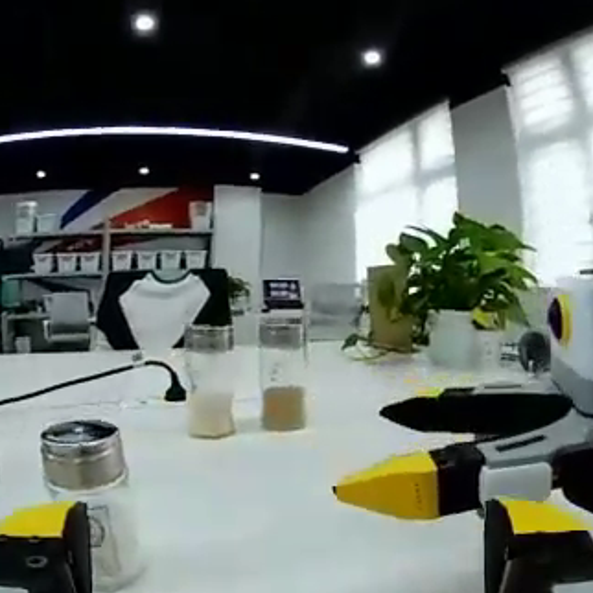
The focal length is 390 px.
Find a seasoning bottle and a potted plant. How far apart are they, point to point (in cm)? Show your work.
Seasoning bottle: at (280, 330), depth ≈ 43.8 cm
Potted plant: at (468, 275), depth ≈ 80.8 cm
Gap across the image ≈ 43.6 cm
Depth gap = 80.8 − 43.8 = 37.0 cm
Straight-line distance = √(gap across the image² + depth gap²) = √(43.6² + 37.0²) = 57.2 cm
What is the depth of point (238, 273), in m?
5.276
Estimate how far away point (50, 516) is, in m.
0.087
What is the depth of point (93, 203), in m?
4.798
